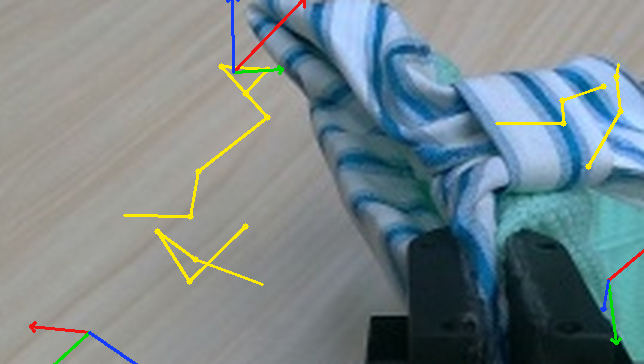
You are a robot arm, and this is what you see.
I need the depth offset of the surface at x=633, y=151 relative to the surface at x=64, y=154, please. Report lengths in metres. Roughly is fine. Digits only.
-0.17
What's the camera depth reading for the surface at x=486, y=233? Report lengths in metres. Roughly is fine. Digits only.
0.09
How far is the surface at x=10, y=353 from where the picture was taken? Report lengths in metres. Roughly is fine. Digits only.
0.22
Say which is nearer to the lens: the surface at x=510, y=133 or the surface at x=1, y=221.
surface at x=510, y=133
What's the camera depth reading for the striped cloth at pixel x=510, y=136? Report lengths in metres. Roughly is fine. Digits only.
0.10
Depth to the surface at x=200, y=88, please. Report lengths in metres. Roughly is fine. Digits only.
0.29
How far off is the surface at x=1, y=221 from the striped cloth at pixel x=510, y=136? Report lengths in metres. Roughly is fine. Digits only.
0.21
